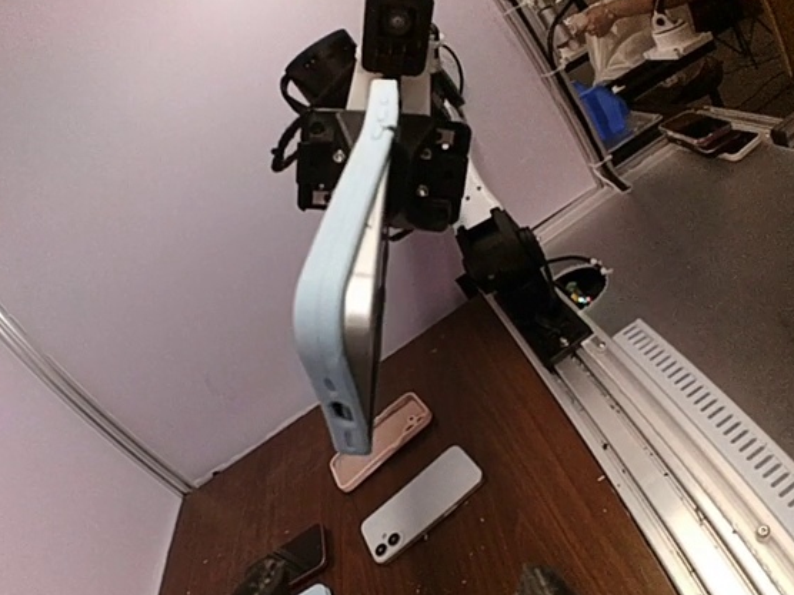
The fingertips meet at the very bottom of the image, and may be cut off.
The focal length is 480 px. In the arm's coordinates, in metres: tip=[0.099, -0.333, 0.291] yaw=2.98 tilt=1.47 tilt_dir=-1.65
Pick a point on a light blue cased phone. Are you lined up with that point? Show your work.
Light blue cased phone: pixel (337, 314)
Spot straight below the gripper: below the image
Error right in the image ≈ 0.012 m
Error up in the image ≈ 0.044 m
Image right, in the arm's axes = (cos(yaw), sin(yaw)) = (cos(2.98), sin(2.98)) = (-0.987, 0.161)
Image up, in the arm's axes = (-sin(yaw), cos(yaw)) = (-0.161, -0.987)
Move = error right × image right + error up × image up = 0.012 × (-0.987, 0.161) + 0.044 × (-0.161, -0.987) = (-0.019, -0.041) m
New position = tip + move = (0.099, -0.333) + (-0.019, -0.041) = (0.080, -0.374) m
Distance to move = √((-0.019)² + (-0.041)²) = 0.045 m
Lined up (within 0.02 m)? 0.045 ≥ 0.02, so no
